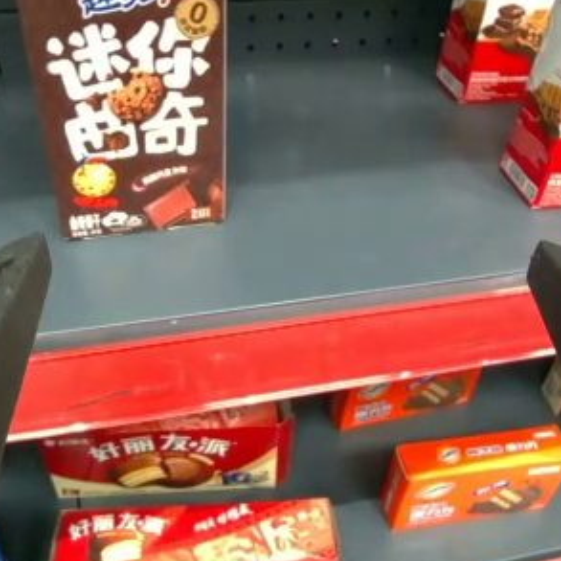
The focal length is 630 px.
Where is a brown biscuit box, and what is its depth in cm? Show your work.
Location: (119, 75)
Endpoints: (35, 85), (224, 85)
Apparent size = 224 - 35 = 189 px
Physical size ≈ 7.8 cm
Distance = focal length * physical size / apparent size = 630 * 7.8 / 189 = 26.0 cm
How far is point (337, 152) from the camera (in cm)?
36.2
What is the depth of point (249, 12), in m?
0.442
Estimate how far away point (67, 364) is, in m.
0.243
